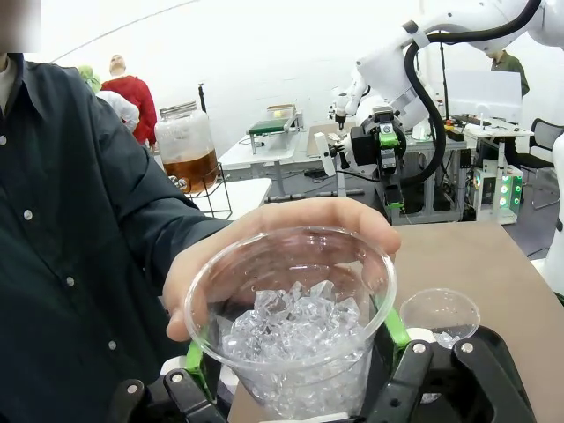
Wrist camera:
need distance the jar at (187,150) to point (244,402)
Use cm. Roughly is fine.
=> 66 centimetres
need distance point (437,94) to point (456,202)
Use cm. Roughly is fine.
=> 129 centimetres
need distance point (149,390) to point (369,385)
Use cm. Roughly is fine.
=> 38 centimetres
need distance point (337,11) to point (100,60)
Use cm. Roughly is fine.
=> 305 centimetres
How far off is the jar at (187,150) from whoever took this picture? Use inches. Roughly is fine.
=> 33 inches
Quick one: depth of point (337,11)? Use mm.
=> 2953 millimetres
